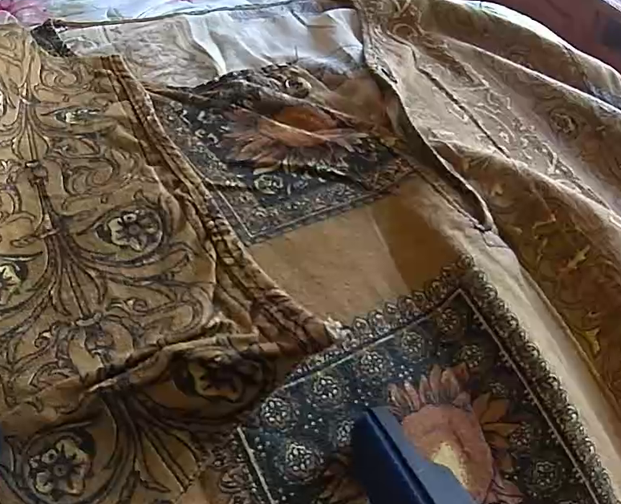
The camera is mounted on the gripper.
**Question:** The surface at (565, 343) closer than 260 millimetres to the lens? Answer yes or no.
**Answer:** yes

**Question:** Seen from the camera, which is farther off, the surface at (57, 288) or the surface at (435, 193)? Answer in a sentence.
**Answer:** Checking the surface at (57, 288) against the surface at (435, 193), the farther from the camera turns out to be the surface at (435, 193).

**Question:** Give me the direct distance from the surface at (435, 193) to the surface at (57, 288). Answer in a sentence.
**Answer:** As the crow flies, the surface at (435, 193) to the surface at (57, 288) is 131 millimetres.

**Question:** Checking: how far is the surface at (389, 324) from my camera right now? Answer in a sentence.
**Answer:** From the lens, the surface at (389, 324) is about 146 millimetres away.

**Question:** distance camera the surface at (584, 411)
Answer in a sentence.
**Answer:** Seen from the camera, the surface at (584, 411) lies at a depth of 131 millimetres.

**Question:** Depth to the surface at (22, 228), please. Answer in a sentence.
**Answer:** The distance between the camera and the surface at (22, 228) comes out to 132 millimetres.

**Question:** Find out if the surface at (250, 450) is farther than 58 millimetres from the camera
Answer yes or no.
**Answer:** yes

